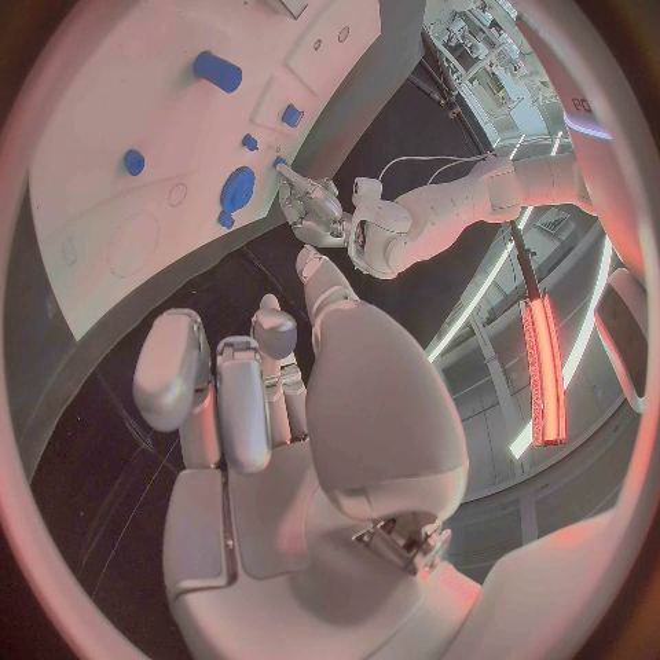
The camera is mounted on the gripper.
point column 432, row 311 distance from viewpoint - 46 inches
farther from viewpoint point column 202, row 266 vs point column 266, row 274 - point column 266, row 274
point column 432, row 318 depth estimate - 47 inches
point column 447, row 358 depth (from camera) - 104 inches
